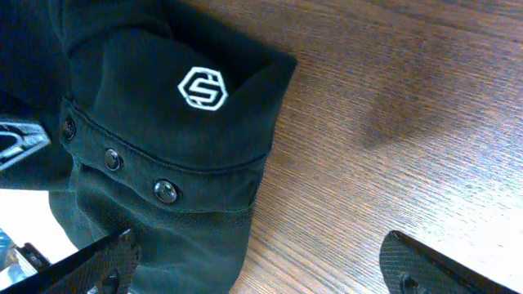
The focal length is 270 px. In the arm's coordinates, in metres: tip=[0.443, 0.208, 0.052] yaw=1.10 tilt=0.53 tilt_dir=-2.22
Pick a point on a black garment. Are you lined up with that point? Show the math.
Black garment: at (133, 43)
Going straight down, the gripper lands at: (314, 179)
Error right in the image ~ -0.090 m
Error up in the image ~ 0.070 m
Image right, in the arm's axes = (cos(yaw), sin(yaw)) = (cos(1.10), sin(1.10)) = (0.454, 0.891)
Image up, in the arm's axes = (-sin(yaw), cos(yaw)) = (-0.891, 0.454)
Move = error right * image right + error up * image up = -0.090 * (0.454, 0.891) + 0.070 * (-0.891, 0.454) = (-0.103, -0.048) m
New position = tip + move = (0.443, 0.208) + (-0.103, -0.048) = (0.340, 0.160) m
Distance to move = sqrt((-0.103)**2 + (-0.048)**2) = 0.114 m
Lined up (within 0.02 m)? 0.114 >= 0.02, so no
